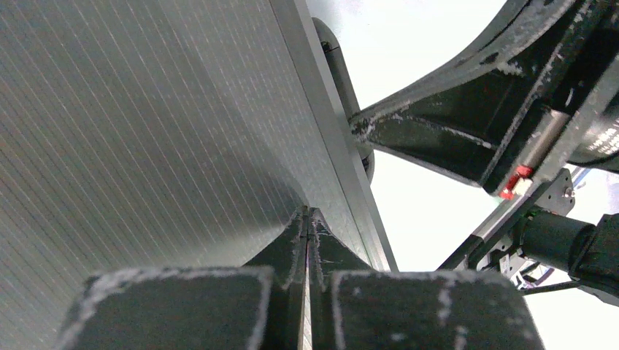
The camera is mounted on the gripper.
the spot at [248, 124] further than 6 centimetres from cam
yes
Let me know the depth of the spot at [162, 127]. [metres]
0.117 metres
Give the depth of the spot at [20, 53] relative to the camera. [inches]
3.8 inches
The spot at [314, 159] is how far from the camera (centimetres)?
14.9 centimetres
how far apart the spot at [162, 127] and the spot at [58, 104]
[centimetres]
3.2 centimetres
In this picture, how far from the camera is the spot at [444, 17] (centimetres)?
29.1 centimetres
